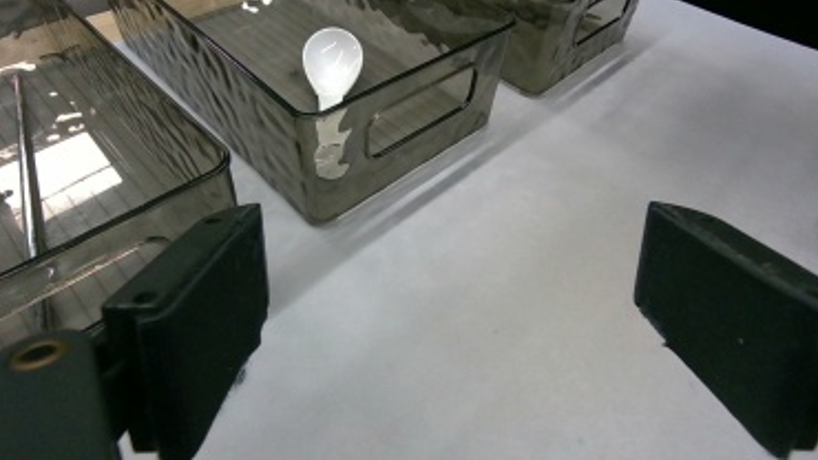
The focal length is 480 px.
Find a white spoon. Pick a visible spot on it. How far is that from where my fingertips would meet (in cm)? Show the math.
Where the fingertips would meet: at (459, 222), depth ≈ 11.2 cm
White spoon: at (332, 54), depth ≈ 34.0 cm
Forward = object depth − fingertip depth = 34.0 − 11.2 = 22.8 cm
Right of the fingertips ≈ -6.8 cm
Down from the fingertips ≈ -10.6 cm
Total distance = √(forward² + right² + down²) = √(22.8² + (-6.8)² + (-10.6)²) = 26.0 cm
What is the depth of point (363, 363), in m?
0.210
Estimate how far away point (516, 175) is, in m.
0.300
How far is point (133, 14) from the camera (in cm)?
31.3
